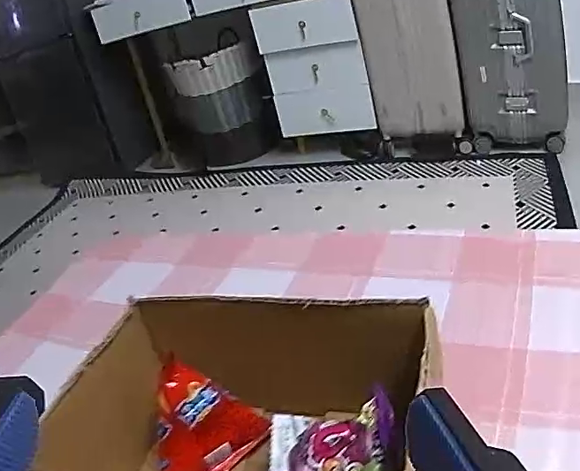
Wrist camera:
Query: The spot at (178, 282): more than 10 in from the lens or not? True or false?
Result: True.
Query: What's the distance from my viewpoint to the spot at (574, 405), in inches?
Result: Around 13.6 in.
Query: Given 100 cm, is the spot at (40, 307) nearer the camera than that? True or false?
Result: True.
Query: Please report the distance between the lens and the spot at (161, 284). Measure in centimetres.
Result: Around 60.5 cm.
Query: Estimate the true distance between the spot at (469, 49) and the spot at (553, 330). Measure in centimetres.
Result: Around 166.6 cm.
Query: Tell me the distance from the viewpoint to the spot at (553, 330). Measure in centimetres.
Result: Around 41.8 cm.
